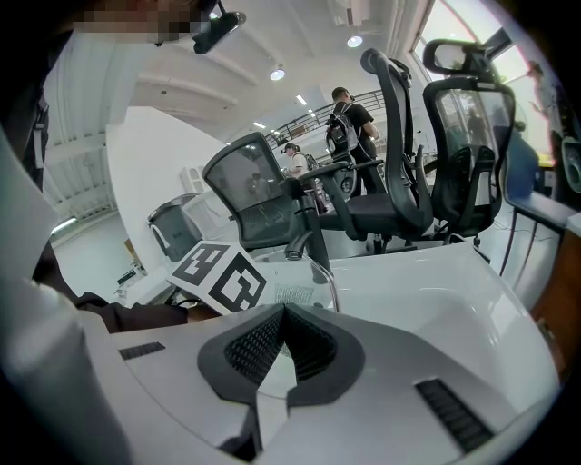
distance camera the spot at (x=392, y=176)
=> 38.5 cm
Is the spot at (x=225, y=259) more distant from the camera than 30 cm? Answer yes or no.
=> no
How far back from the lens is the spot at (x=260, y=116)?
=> 429.2 cm
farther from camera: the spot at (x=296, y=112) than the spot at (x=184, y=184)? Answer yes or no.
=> yes
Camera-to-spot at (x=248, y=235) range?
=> 88.8 cm
